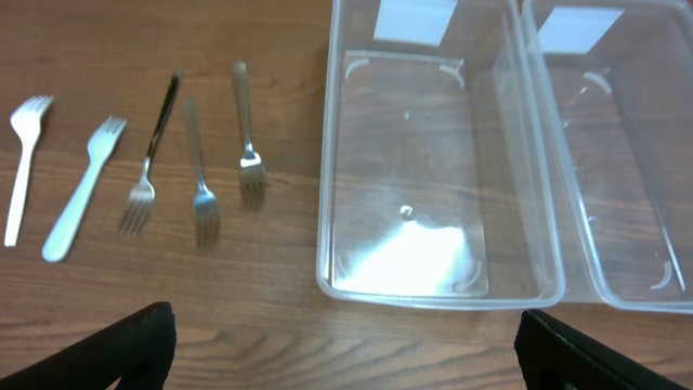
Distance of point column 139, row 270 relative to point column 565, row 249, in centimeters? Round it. about 38 centimetres
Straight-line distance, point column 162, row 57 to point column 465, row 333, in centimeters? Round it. about 45 centimetres
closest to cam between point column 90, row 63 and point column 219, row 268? point column 219, row 268
